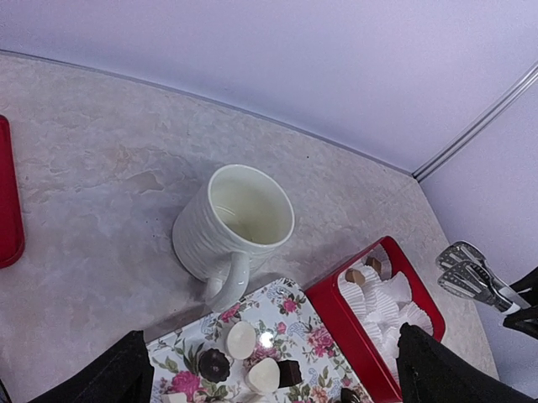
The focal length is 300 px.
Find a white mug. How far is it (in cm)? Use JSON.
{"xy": [238, 218], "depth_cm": 31.9}
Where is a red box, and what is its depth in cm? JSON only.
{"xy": [334, 312], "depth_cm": 30.2}
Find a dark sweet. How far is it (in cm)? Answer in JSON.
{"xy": [213, 364], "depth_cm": 21.9}
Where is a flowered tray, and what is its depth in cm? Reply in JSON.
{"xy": [292, 332], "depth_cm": 30.1}
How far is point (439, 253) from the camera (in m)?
0.651
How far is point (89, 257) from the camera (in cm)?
23.0
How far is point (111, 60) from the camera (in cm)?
38.2
